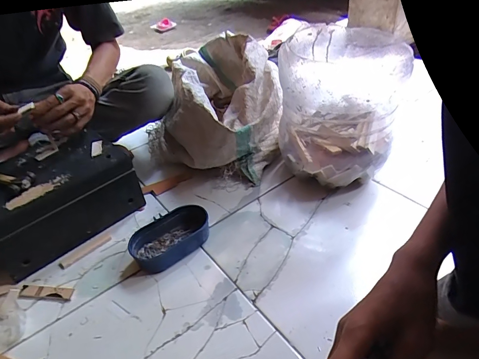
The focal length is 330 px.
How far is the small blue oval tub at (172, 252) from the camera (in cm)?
61.8
